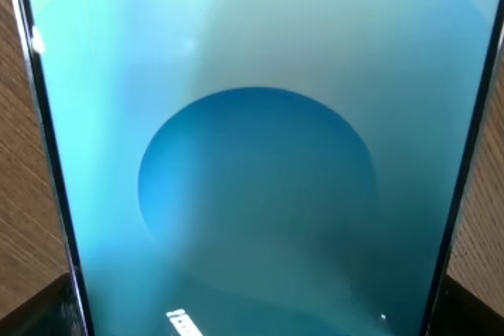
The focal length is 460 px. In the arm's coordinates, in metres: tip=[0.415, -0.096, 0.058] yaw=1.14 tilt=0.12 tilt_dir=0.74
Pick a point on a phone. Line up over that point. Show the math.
Phone: pixel (261, 28)
Where the gripper would land: (256, 300)
Offset right in the picture ≈ 0.000 m
Offset up in the picture ≈ 0.057 m
Picture right, in the arm's axes = (cos(yaw), sin(yaw)) = (cos(1.14), sin(1.14)) = (0.418, 0.909)
Picture up, in the arm's axes = (-sin(yaw), cos(yaw)) = (-0.909, 0.418)
Move = offset right × picture right + offset up × picture up = 0.000 × (0.418, 0.909) + 0.057 × (-0.909, 0.418) = (-0.052, 0.024) m
New position = tip + move = (0.415, -0.096) + (-0.052, 0.024) = (0.363, -0.072) m
Length of the move = √((-0.052)² + 0.024²) = 0.057 m
Lined up before moving (within 0.02 m)? 0.057 ≥ 0.02, so no
